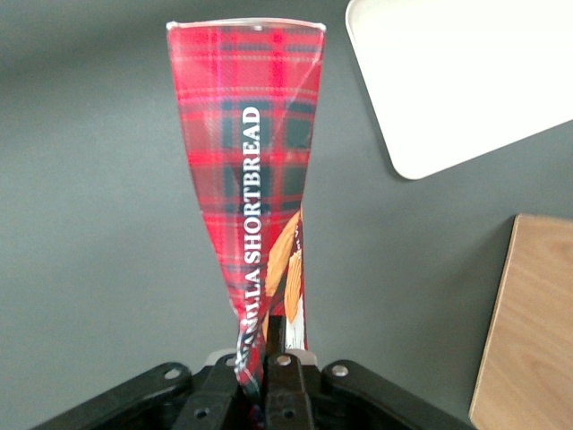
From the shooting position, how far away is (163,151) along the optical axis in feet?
1.649

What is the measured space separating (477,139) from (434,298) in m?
0.254

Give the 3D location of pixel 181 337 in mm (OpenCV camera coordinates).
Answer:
(-174, 189, 558)

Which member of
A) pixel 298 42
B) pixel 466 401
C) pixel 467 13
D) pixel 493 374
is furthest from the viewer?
pixel 466 401

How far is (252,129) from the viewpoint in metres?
0.086

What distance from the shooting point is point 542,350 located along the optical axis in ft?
1.472

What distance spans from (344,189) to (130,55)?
1.165ft

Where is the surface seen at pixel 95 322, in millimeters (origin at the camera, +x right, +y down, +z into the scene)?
(-309, 163, 549)

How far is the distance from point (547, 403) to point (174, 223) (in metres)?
0.552

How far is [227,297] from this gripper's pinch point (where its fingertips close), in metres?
0.400

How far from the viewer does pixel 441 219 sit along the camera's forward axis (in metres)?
0.532

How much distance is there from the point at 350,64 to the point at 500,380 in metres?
0.516

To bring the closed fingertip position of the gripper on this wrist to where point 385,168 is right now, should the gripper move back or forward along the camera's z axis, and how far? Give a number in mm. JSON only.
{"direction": "forward", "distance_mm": 351}

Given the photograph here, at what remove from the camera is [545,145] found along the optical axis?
1.686 feet

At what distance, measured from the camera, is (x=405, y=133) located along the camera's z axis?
0.502 metres

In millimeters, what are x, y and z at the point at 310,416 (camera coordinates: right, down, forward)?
(5, 48, 84)

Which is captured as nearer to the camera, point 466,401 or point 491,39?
point 491,39

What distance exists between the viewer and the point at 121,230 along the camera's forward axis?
523 mm

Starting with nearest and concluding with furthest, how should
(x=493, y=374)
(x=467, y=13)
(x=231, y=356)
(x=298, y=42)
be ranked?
(x=298, y=42), (x=231, y=356), (x=467, y=13), (x=493, y=374)

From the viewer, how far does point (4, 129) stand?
1.614 ft

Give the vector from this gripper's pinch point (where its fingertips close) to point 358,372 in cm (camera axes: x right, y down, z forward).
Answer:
(3.4, -0.5, -5.6)

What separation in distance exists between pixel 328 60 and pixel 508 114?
0.275 m

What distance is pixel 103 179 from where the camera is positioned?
1.667 feet

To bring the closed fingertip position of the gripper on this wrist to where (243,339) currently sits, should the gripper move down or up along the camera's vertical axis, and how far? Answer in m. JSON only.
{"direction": "up", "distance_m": 0.018}

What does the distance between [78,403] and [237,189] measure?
2.202 feet

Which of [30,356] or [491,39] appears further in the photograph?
[30,356]

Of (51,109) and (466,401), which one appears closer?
(51,109)
